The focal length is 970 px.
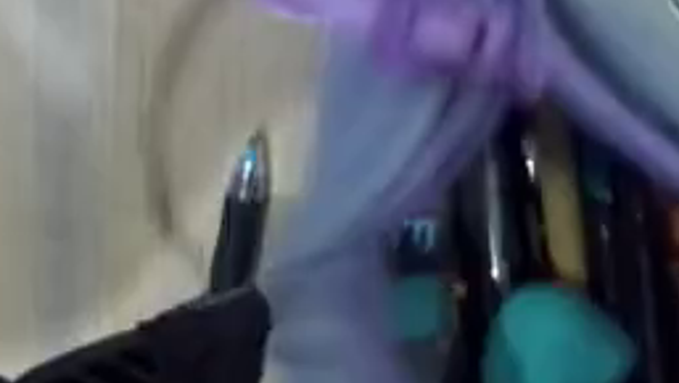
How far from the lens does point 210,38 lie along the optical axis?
10.89 inches

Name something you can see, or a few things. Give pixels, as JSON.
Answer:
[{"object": "bag", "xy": [545, 72]}]

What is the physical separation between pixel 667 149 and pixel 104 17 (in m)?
0.16

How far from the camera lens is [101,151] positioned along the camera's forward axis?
296mm

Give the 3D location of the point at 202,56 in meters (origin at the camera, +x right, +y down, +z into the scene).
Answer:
(-0.037, -0.037, 0.279)

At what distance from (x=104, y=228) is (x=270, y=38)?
81 mm

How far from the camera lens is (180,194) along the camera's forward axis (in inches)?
11.63

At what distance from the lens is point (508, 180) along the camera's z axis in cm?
23.8

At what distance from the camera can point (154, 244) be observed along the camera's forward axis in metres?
0.30

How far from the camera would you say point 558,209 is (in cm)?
23.9

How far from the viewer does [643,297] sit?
9.33 inches

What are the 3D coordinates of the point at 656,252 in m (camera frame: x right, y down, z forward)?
(0.079, 0.015, 0.233)

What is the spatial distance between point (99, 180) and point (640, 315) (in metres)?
0.16

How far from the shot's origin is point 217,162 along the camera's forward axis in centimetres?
28.9
